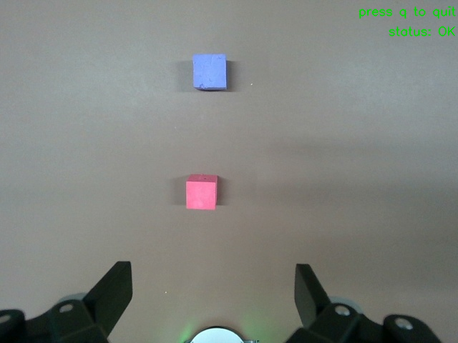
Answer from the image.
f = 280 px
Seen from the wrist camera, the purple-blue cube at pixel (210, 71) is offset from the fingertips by 30 millimetres to the left.
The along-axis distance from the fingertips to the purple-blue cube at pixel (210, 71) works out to 368 millimetres.
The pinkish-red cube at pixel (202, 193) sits 563 millimetres from the camera.
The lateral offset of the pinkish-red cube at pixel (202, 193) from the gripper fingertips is 48 millimetres to the left.
